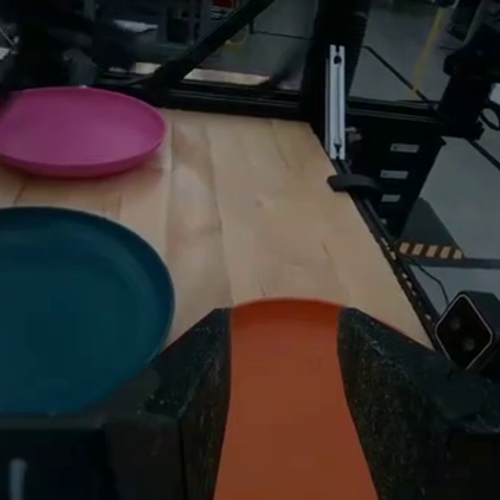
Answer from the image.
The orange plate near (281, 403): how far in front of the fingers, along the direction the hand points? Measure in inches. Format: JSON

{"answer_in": 5.3}

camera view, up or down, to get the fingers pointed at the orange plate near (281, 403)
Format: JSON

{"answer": "down"}

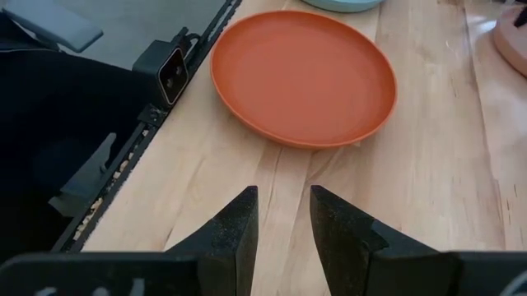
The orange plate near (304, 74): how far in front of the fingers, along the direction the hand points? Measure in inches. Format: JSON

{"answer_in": 8.5}

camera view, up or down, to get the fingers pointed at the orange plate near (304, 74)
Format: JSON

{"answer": "up"}

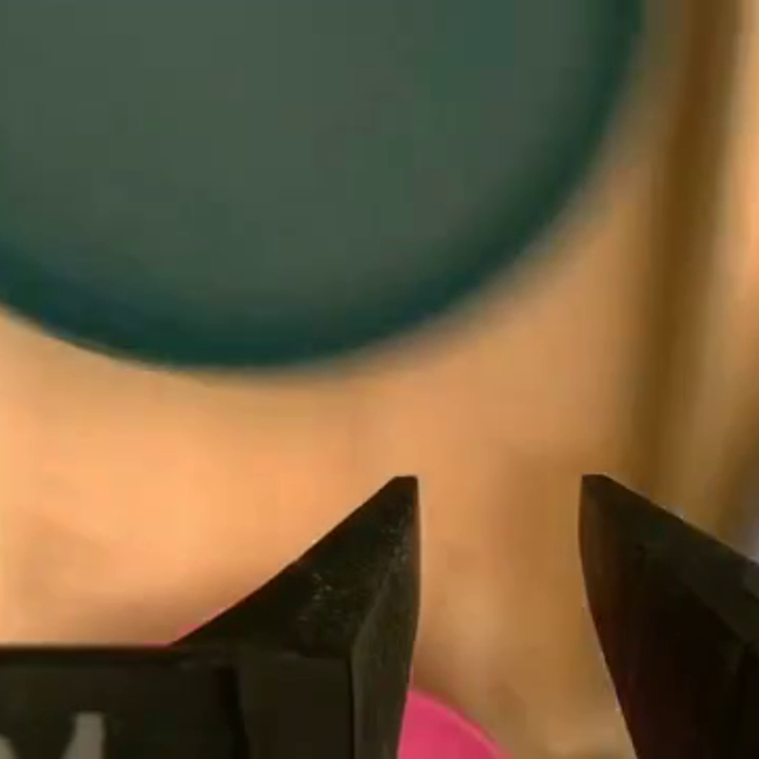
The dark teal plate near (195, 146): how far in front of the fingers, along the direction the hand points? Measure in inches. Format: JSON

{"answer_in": 3.3}

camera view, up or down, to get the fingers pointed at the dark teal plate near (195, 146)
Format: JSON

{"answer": "up"}

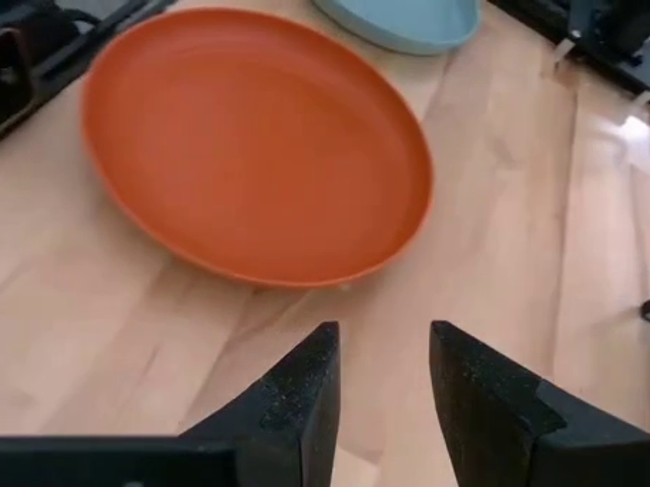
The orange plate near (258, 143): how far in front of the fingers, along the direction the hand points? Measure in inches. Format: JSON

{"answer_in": 7.3}

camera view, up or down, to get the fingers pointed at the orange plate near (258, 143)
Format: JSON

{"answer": "up"}

